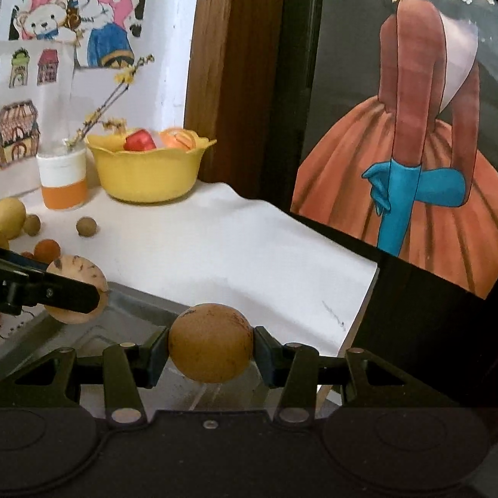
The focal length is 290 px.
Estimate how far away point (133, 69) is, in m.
0.346
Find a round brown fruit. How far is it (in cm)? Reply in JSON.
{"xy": [210, 338], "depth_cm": 12.6}
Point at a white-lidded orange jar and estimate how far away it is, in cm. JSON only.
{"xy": [61, 166], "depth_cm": 36.8}
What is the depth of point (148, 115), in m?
0.541
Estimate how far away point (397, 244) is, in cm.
57.8
